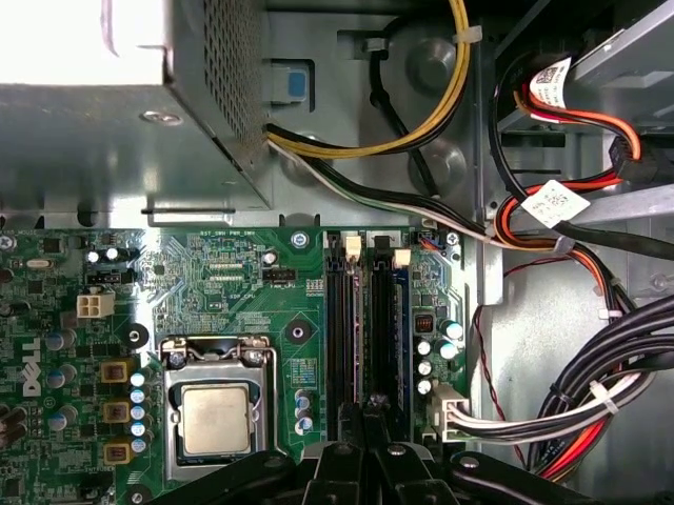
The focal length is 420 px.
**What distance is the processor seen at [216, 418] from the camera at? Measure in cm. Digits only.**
18.8

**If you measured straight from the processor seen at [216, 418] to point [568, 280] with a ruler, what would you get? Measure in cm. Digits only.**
19.1

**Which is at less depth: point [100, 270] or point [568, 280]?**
point [100, 270]

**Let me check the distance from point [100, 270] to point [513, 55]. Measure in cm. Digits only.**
21.3

